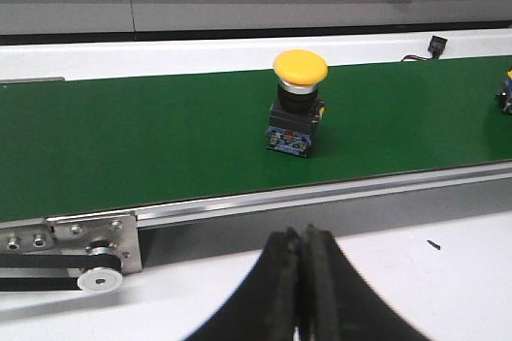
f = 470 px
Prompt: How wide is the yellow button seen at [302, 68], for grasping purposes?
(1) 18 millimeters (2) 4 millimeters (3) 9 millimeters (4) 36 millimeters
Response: 4

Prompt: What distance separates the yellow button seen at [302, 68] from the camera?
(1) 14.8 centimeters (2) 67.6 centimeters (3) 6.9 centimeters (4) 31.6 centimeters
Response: 4

